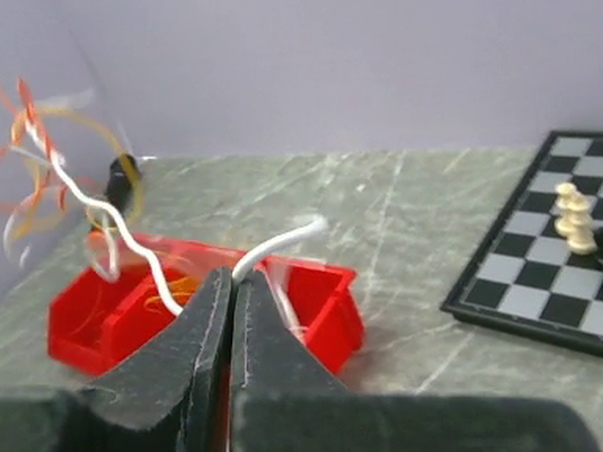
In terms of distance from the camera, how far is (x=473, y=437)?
33mm

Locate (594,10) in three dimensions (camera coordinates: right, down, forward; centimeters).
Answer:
(31.2, -23.1, 66.9)

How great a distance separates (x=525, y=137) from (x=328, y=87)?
275 millimetres

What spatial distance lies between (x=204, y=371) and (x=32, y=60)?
1090mm

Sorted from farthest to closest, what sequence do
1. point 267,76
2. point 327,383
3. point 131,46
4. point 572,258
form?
1. point 131,46
2. point 267,76
3. point 572,258
4. point 327,383

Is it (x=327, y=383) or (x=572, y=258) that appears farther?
(x=572, y=258)

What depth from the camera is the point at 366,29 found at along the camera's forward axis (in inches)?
31.70

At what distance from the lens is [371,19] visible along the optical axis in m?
0.793

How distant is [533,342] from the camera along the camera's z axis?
567 millimetres

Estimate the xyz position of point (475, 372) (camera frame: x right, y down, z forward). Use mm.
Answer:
(153, 130, 563)

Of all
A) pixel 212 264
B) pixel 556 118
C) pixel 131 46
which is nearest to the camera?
pixel 212 264

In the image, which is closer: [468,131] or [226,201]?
[468,131]

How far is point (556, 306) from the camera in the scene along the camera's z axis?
565mm

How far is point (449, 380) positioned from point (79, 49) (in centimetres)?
88.6

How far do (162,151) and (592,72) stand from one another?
29.62 inches

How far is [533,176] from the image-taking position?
0.721m

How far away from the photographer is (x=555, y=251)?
617mm

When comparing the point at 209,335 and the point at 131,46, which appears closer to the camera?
the point at 209,335

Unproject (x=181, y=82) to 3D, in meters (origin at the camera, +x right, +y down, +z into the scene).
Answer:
(-0.204, -0.243, 1.026)

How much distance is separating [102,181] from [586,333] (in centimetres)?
88.7

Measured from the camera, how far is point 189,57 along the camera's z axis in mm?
979

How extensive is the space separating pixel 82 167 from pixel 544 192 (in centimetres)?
79.2

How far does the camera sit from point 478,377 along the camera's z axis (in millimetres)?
557
